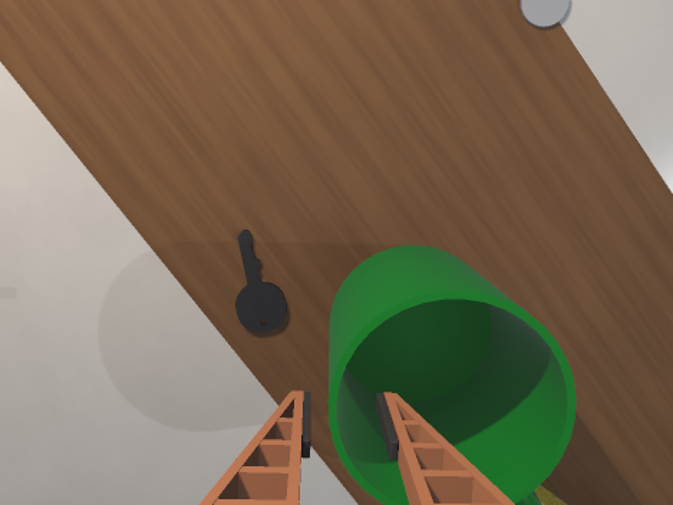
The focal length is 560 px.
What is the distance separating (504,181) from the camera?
286 mm

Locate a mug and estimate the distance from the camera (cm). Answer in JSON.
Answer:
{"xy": [445, 373], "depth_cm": 29.9}

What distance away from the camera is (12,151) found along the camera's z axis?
0.28 m

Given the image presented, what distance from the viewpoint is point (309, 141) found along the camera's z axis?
0.925 feet

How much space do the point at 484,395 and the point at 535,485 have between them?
71 millimetres

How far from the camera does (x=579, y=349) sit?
301mm

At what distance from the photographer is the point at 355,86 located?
0.28 metres

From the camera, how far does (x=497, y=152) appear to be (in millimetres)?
284

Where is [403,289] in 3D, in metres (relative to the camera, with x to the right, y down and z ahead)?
(0.025, 0.013, 0.208)

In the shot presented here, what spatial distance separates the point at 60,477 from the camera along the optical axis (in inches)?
12.30

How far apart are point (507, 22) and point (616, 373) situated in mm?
190

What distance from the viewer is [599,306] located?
0.976ft

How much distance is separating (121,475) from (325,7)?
0.27m

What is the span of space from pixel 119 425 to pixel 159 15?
218 millimetres

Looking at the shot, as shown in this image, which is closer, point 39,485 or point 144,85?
point 144,85

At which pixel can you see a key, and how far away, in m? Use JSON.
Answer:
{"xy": [257, 294], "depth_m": 0.291}

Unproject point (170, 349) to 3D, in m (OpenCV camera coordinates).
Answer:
(-0.090, 0.052, 0.300)

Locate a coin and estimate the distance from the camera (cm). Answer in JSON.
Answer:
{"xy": [544, 2], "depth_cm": 27.0}
